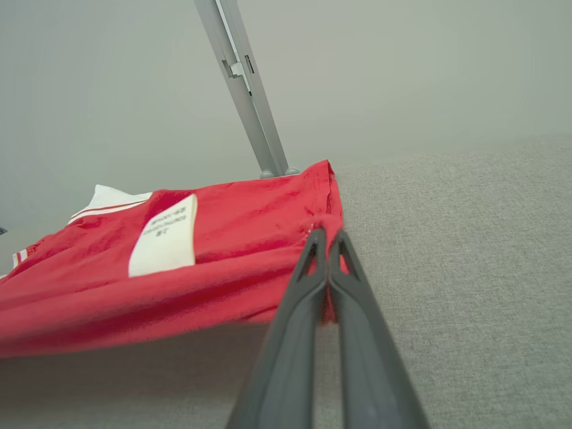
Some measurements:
Guess how far the point at 494,73 is from the lens.
(a) 332 millimeters
(b) 534 millimeters
-> (b)
From the camera, how far is the point at 403,164?
(a) 616 millimeters
(b) 367 millimeters
-> (b)
Quick one: depth of the point at 518,148?
(a) 192 millimeters
(b) 326 millimeters
-> (b)
Does the point at 264,140 sit beyond the 550 millimeters mark from the camera?
(a) No
(b) Yes
-> (b)
